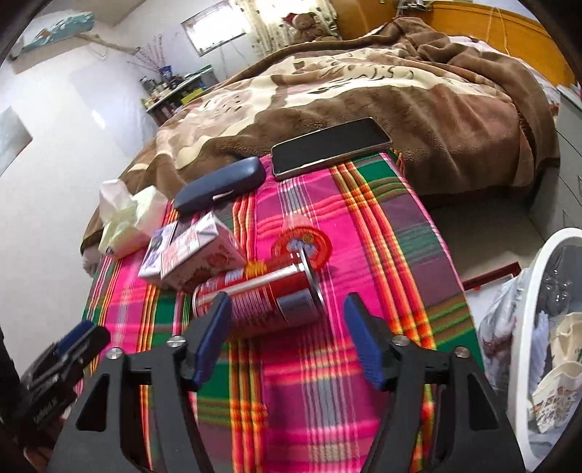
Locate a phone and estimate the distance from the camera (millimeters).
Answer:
[329, 147], 262 millimeters

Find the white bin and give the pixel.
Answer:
[527, 313]

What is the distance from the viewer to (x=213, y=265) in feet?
0.653

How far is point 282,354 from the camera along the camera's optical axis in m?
0.153

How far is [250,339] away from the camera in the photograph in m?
0.169

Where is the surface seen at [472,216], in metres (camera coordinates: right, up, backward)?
(0.507, 0.069, -0.447)

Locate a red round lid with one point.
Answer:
(302, 247)

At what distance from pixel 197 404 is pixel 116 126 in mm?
2108

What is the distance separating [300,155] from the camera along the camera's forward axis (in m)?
0.274

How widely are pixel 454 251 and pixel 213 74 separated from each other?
256.8 cm

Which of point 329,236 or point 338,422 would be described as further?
point 329,236

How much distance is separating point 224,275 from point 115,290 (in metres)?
0.280

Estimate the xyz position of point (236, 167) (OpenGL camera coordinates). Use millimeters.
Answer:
(-65, 101, -285)

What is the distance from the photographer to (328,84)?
0.597 metres

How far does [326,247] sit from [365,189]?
8.8cm

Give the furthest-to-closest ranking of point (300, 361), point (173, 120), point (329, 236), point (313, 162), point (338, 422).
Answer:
point (173, 120), point (313, 162), point (329, 236), point (300, 361), point (338, 422)

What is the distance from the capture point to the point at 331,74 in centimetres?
61.4

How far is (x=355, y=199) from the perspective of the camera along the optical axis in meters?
0.211

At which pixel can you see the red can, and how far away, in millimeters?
(255, 302), 134 millimeters

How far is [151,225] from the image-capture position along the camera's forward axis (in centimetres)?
30.9

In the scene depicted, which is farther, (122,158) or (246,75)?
(122,158)
